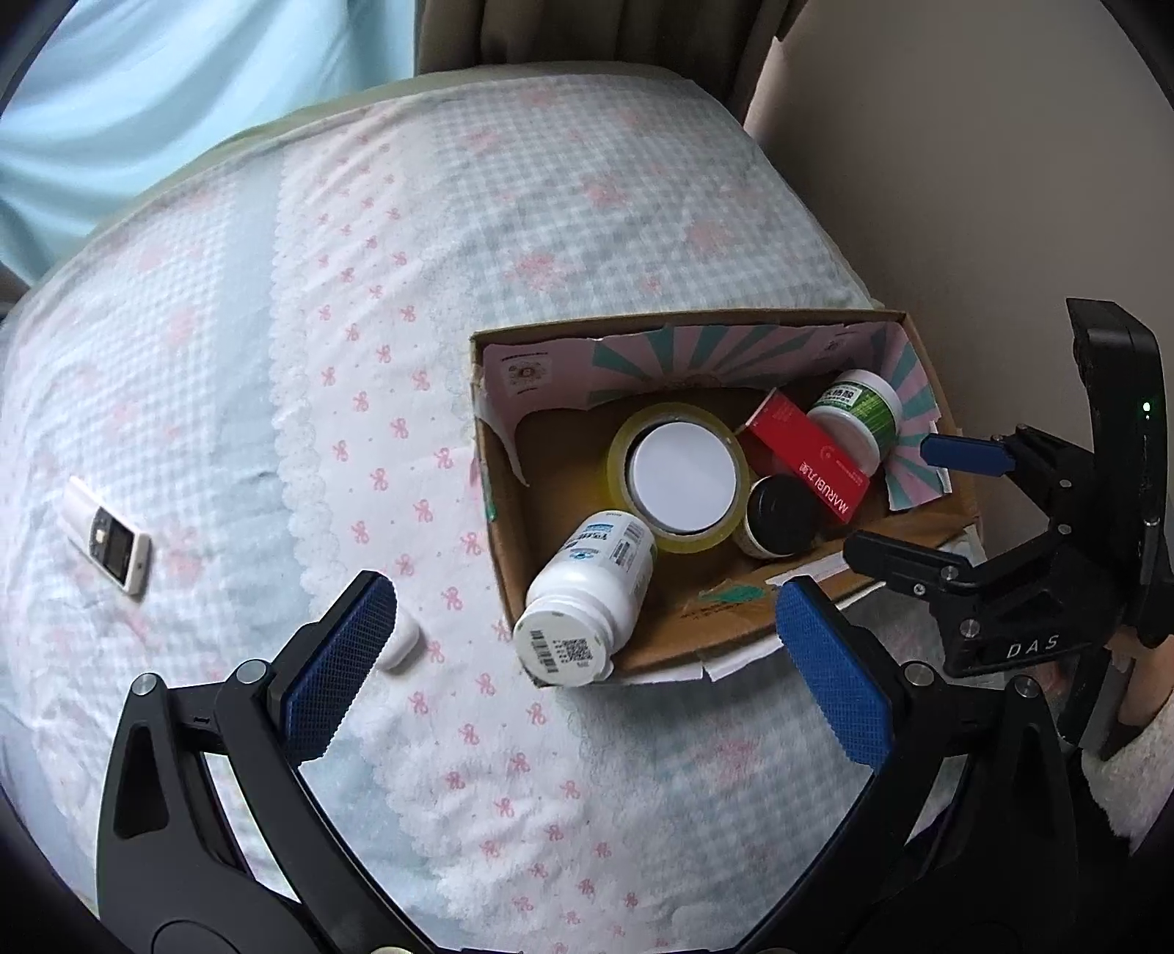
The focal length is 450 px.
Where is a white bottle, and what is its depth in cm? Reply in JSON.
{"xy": [585, 601], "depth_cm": 16.8}
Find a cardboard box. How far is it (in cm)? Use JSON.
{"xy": [715, 597], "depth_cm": 25.3}
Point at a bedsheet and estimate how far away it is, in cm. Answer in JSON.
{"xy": [246, 362], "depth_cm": 29.4}
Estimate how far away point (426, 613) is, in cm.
26.9
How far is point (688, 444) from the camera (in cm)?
27.7
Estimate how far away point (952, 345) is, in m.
0.459
